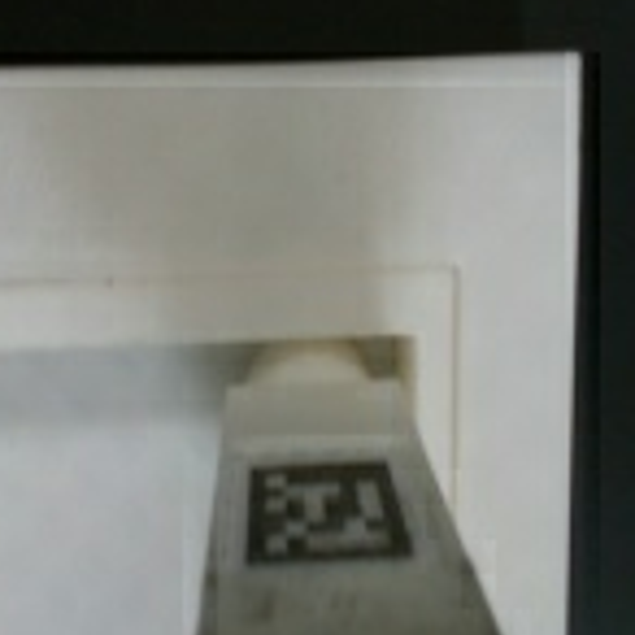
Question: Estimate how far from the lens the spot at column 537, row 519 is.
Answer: 12.7 cm from the camera.

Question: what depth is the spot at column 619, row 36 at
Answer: Approximately 14.6 cm.

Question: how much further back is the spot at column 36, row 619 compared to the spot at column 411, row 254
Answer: Estimated 3.2 cm.

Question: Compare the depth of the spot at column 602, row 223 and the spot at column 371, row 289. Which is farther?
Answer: I think the spot at column 602, row 223.

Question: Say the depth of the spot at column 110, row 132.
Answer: That's 11.7 cm.

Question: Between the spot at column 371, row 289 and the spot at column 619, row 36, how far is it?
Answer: About 6.5 cm.

